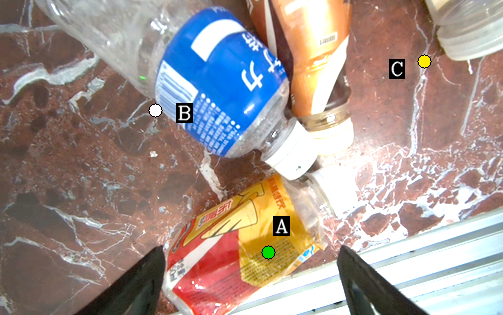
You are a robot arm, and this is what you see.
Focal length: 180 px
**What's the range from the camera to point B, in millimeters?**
142

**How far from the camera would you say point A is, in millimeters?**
100

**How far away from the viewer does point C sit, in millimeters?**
131

